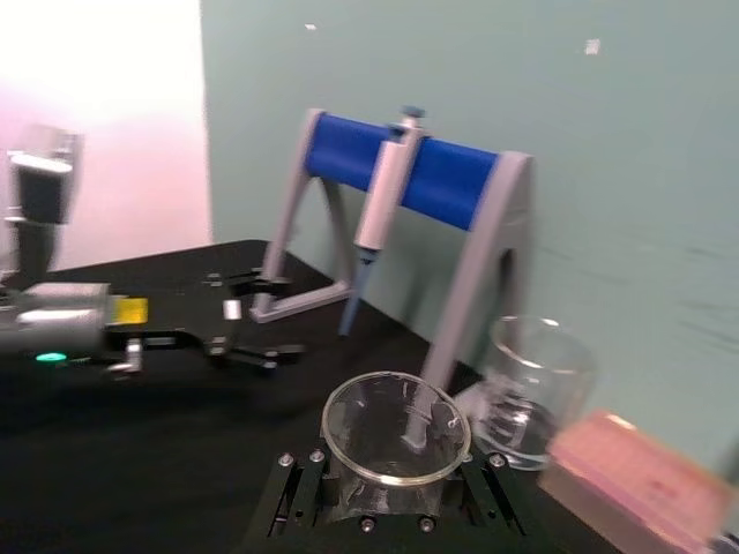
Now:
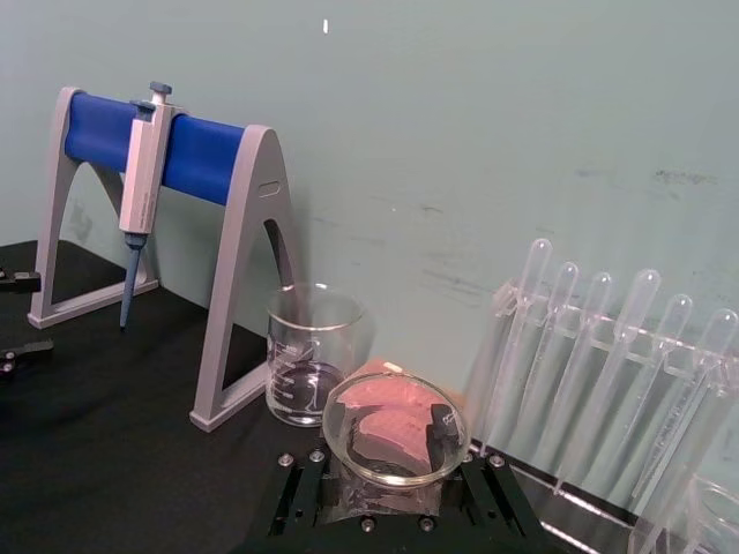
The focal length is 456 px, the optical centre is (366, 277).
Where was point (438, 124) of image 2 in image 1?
[732, 156]
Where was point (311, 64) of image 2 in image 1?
[567, 88]
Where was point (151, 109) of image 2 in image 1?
[403, 131]
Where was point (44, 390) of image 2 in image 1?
[270, 382]
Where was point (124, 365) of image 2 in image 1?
[333, 370]
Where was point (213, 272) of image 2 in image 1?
[414, 290]
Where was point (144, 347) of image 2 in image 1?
[350, 355]
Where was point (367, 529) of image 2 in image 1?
on the gripper
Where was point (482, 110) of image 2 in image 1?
out of view
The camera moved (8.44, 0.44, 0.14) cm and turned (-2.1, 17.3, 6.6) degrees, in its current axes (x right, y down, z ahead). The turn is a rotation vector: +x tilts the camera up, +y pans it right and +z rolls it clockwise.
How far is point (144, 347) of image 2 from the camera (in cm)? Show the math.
In image 1: (350, 355)
Lens distortion: small
Corrected for the turn = (350, 355) rotated by (2.1, -17.3, -6.6) degrees = (216, 351)
Disparity in x = 216 − 144 = 72 px
Pixels from centre = 216 − 366 = -150 px
Depth = (focal length × move right − pixels from centre × move ahead) / disparity = (456 × 8.44 − (-150) × 0.14) / 72 = (3848.64 − (-21)) / 72 = 3869.64 / 72 = 53.7 cm
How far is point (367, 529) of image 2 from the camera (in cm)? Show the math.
In image 1: it moves with the camera, so can't triangulate
Depth ≈ 10.4 cm
